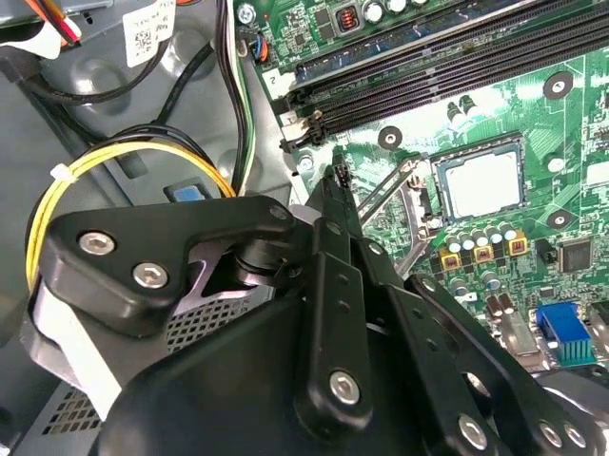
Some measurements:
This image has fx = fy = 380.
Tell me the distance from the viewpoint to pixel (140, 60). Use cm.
Close to 9.8 cm.
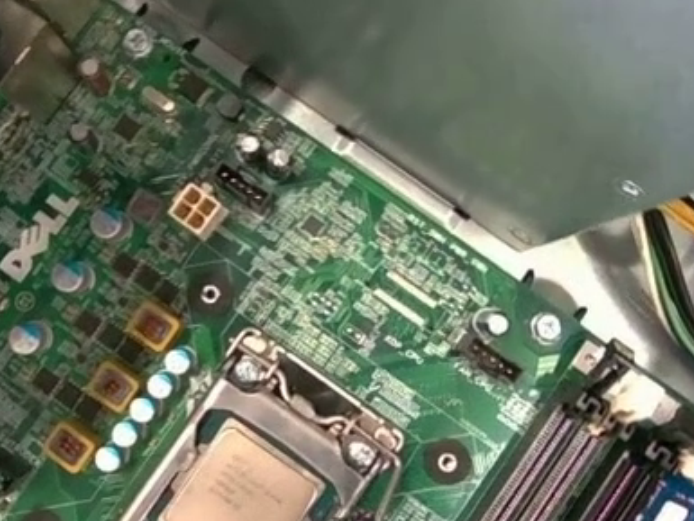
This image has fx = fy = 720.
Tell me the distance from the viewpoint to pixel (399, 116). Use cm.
Close to 16.8 cm.
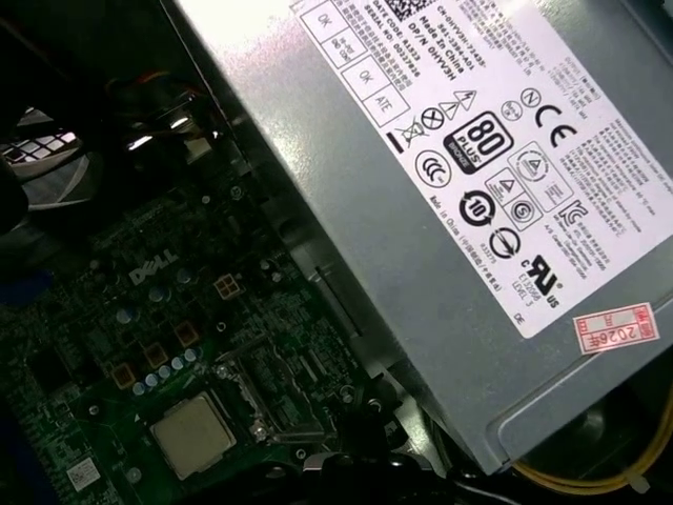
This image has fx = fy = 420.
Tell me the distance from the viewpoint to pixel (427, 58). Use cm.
Close to 8.3 cm.
